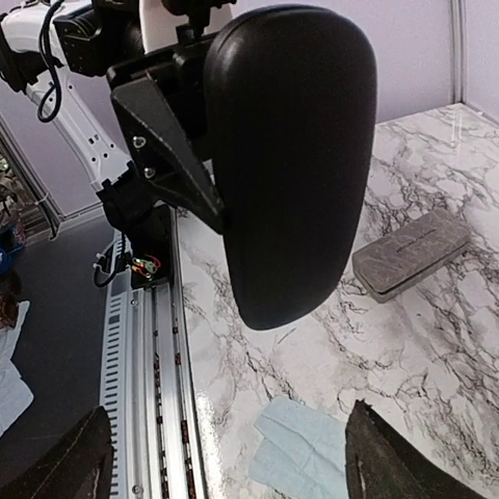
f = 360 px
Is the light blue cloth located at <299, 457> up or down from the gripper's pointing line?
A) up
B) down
B
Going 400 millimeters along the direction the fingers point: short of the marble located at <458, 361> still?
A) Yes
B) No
B
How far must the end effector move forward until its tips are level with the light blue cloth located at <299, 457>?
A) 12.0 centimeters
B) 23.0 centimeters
A
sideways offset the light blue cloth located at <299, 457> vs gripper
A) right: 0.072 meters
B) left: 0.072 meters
A
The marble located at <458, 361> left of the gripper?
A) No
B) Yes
A
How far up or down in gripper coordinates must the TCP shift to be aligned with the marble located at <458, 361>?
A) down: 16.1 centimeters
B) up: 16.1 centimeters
A
